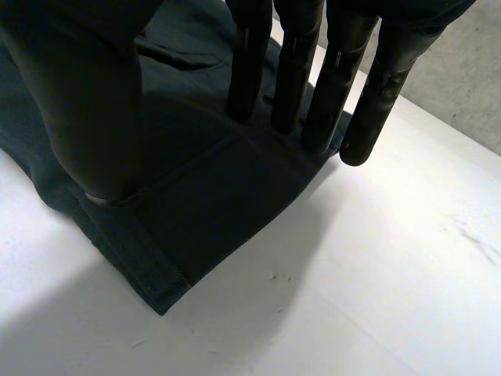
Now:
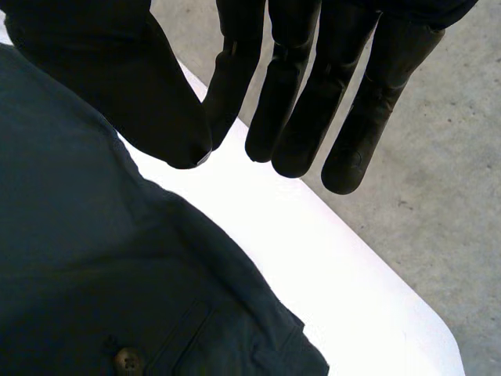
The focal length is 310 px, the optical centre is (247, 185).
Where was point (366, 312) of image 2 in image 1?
[493, 188]
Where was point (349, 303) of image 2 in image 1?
[472, 180]
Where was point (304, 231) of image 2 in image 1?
[399, 120]
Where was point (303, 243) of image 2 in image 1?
[403, 129]
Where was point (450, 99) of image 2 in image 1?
out of view
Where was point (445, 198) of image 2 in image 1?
out of view
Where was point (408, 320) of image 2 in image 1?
out of view
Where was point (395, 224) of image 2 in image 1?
[498, 101]
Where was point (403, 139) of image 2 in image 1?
out of view
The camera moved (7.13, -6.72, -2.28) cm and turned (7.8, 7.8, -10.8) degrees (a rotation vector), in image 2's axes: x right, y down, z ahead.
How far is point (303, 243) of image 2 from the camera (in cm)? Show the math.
Match in image 1: (403, 129)
Lens distortion: small
Corrected for the turn = (403, 129) rotated by (-7.8, -7.8, 10.8) degrees = (356, 198)
Parallax in x = 356 − 303 = 53 px
Pixels from centre = 356 − 247 = 109 px
Depth = (focal length × move right − pixels from centre × move ahead) / parallax = (310 × 7.13 − 109 × (-2.28)) / 53 = (2210.3 − (-248.52)) / 53 = 2458.82 / 53 = 46.4 cm
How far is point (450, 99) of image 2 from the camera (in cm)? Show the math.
Match in image 1: out of view, so can't triangulate
Depth by eye ≈ 51.7 cm
